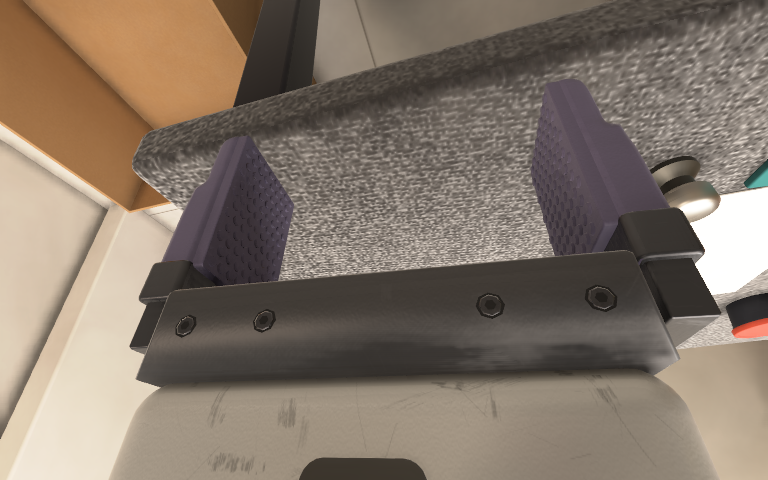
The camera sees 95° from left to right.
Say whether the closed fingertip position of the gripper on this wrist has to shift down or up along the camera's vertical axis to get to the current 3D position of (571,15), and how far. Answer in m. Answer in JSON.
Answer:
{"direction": "up", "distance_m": 0.121}

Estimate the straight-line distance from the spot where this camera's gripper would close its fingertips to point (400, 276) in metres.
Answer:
0.070

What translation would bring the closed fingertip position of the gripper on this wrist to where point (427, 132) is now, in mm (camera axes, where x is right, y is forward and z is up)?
(29, 143, 51)

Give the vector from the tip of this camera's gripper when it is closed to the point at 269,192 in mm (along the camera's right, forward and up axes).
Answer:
(-46, 2, -13)

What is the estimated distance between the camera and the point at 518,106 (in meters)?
0.255

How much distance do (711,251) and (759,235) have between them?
0.046 metres

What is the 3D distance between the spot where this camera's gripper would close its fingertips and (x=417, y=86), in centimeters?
14.1

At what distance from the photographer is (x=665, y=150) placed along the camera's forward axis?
29.9 cm

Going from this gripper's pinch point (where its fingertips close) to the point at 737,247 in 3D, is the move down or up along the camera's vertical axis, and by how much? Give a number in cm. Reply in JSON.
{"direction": "down", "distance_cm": 4.0}

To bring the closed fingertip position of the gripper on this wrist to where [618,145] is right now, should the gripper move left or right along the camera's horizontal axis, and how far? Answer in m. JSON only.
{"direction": "right", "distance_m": 0.051}

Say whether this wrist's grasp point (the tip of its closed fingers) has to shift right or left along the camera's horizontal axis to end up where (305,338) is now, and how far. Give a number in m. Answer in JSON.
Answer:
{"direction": "left", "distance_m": 0.019}

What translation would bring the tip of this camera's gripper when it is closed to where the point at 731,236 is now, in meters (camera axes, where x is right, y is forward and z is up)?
(0.406, 0.292, -0.027)

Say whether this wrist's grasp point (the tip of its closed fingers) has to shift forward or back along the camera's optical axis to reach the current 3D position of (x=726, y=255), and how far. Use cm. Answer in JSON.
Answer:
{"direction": "forward", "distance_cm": 33.2}

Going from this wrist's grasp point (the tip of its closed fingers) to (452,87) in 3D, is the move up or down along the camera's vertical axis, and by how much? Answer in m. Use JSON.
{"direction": "up", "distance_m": 0.073}

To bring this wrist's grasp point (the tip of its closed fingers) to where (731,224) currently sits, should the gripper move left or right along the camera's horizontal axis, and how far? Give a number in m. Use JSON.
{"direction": "right", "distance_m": 0.384}

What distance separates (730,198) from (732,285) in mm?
288

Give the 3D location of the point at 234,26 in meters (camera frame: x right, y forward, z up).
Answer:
(-0.255, 0.605, 0.364)

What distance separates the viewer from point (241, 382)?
2.63 inches

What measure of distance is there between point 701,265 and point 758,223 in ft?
0.323

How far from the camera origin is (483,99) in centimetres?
24.9
